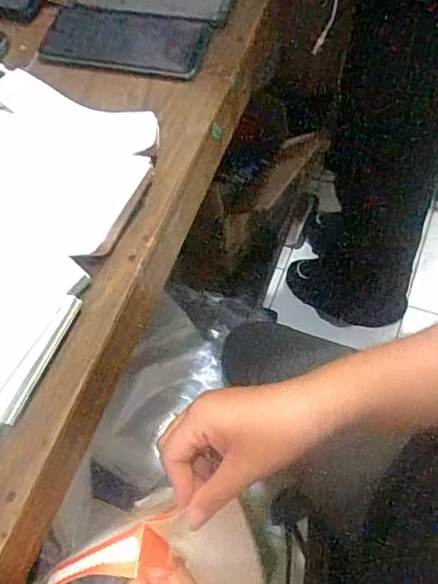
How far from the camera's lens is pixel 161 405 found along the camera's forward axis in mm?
817

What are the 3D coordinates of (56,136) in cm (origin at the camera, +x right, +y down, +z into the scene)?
(-14.8, -13.7, 49.8)

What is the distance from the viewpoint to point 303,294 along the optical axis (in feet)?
4.268

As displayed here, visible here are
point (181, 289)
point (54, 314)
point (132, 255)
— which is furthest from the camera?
point (181, 289)

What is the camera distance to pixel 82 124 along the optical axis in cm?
49.7

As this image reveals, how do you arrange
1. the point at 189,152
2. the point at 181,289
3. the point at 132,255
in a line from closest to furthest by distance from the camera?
1. the point at 132,255
2. the point at 189,152
3. the point at 181,289

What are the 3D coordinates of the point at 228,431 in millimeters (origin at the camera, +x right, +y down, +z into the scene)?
(5, 92, 343)

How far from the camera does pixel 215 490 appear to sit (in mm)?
338

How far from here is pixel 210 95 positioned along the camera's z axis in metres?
0.543

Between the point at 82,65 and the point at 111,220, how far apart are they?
0.716ft

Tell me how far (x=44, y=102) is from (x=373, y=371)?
373 millimetres

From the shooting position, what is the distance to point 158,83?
1.790ft

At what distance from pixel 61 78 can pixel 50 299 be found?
0.848ft

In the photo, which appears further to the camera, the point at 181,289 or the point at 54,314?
the point at 181,289

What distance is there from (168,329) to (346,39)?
0.476 metres

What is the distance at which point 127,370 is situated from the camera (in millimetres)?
821

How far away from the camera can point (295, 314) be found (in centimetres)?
130.1

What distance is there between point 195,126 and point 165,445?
1.007 feet

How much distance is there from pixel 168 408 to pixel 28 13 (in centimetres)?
54.0

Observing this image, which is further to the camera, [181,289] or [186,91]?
[181,289]

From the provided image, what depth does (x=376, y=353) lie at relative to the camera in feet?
1.268

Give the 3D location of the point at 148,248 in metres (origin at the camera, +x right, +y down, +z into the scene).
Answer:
(-0.061, -0.034, 0.459)
